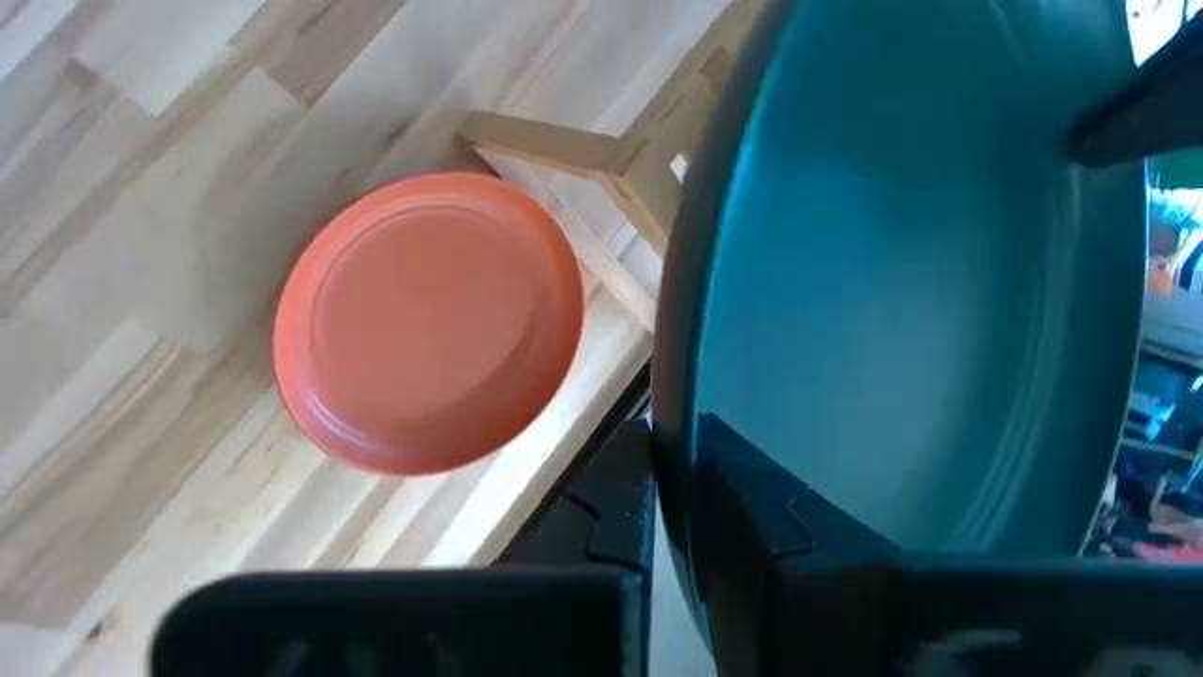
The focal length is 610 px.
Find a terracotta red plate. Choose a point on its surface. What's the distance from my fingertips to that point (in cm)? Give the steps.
Where the fingertips would meet: at (671, 443), depth ≈ 10.9 cm
Terracotta red plate: at (433, 303), depth ≈ 38.5 cm
Forward = object depth - fingertip depth = 38.5 - 10.9 = 27.6 cm
Right of the fingertips ≈ -12.4 cm
Down from the fingertips ≈ -4.1 cm
Distance = sqrt(forward^2 + right^2 + down^2) = sqrt(27.6^2 + (-12.4)^2 + (-4.1)^2) = 30.5 cm
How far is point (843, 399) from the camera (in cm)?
14.5
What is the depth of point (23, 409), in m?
0.29
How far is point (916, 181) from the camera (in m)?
0.15
